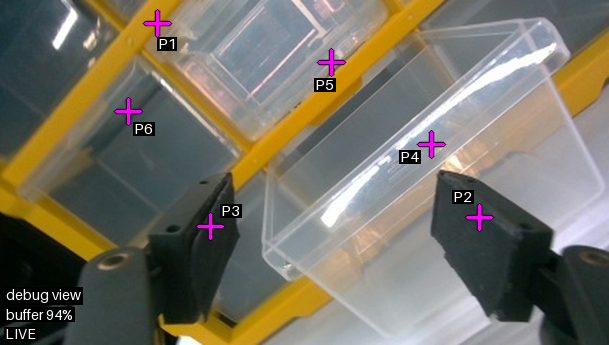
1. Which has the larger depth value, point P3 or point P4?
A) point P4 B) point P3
A)
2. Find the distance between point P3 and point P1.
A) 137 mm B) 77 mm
A)
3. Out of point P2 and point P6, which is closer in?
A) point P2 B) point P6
A)
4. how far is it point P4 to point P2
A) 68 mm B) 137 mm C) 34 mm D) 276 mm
C)
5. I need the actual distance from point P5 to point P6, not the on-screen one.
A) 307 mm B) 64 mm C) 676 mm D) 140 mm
D)
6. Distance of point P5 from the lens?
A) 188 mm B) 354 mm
A)
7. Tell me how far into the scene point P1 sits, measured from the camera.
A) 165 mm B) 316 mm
A)
